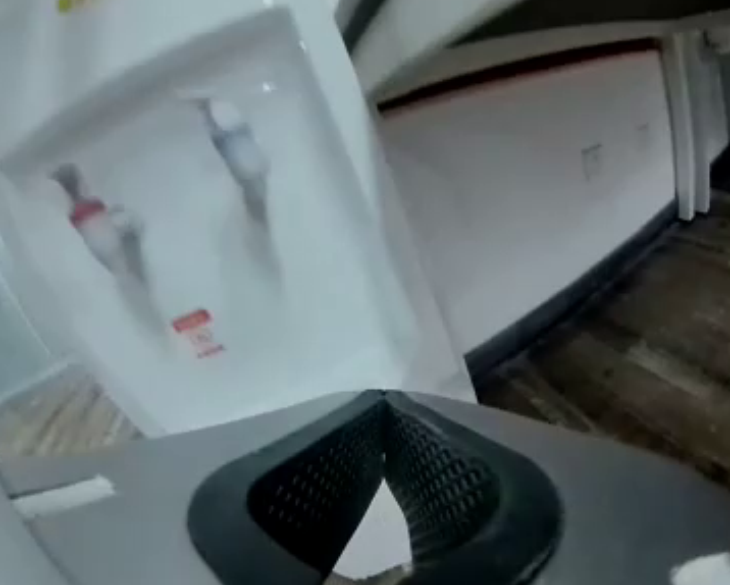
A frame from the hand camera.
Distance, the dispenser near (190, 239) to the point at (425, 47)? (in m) It's about 0.222 meters.
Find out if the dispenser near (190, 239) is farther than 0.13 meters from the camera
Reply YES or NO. YES
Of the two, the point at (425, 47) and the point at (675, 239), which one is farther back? The point at (675, 239) is the farther one.
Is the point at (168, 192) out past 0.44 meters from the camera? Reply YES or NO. NO
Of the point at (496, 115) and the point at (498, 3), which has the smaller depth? Going with the point at (498, 3).
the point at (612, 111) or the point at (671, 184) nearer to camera That would be the point at (612, 111).
